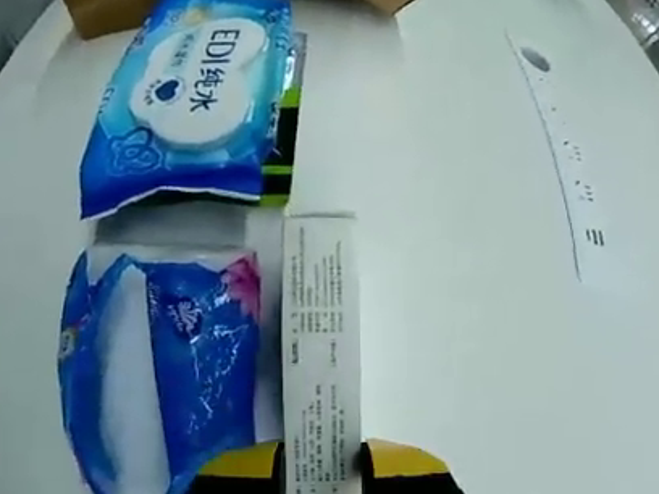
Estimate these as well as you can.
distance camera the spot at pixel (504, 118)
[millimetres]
About 245 mm.
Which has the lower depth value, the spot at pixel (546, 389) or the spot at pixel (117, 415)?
The spot at pixel (117, 415).
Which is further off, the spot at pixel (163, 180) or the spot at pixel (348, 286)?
The spot at pixel (163, 180).
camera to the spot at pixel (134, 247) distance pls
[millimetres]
About 132 mm.
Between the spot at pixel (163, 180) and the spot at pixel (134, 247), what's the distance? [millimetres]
About 35 mm.
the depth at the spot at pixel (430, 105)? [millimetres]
About 234 mm.
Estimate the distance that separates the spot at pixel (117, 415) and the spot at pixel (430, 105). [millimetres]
About 267 mm.
